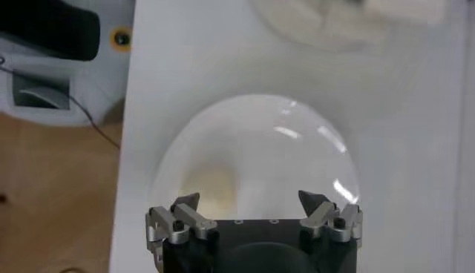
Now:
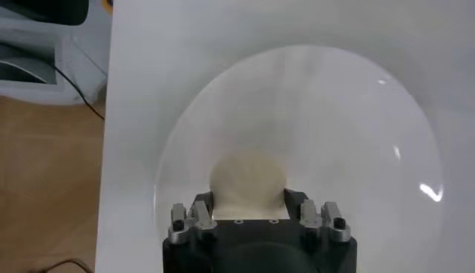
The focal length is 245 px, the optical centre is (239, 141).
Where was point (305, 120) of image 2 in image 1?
[258, 145]
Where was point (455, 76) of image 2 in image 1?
[368, 113]
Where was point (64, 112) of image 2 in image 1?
[72, 132]
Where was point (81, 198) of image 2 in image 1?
[84, 210]
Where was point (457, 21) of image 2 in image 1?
[367, 76]
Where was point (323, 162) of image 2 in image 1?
[273, 175]
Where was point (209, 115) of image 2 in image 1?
[191, 143]
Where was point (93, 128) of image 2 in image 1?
[98, 147]
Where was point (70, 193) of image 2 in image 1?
[74, 206]
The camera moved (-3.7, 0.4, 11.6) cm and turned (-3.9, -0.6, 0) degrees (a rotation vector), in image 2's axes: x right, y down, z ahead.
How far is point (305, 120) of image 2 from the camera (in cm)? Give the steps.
Match in image 1: (258, 145)
Lens distortion: small
Without the rotation = (258, 145) rotated by (3.9, 0.6, 0) degrees = (261, 128)
Shift in x = 261 - 305 = -44 px
Pixels from centre = 261 - 239 = 22 px
Depth = (focal length * move right - pixels from centre * move ahead) / shift = (245 * (-3.7) - 22 * 11.6) / (-44) = (-906.5 - 255.2) / (-44) = -1161.7 / (-44) = 26.4 cm
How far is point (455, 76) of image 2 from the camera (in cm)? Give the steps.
Match in image 1: (368, 113)
Lens distortion: small
Without the rotation = (368, 113) rotated by (3.9, 0.6, 0) degrees = (373, 96)
Shift in x = 373 - 455 = -82 px
Pixels from centre = 373 - 239 = 134 px
Depth = (focal length * move right - pixels from centre * move ahead) / shift = (245 * (-3.7) - 134 * 11.6) / (-82) = (-906.5 - 1554.4) / (-82) = -2460.9 / (-82) = 30.0 cm
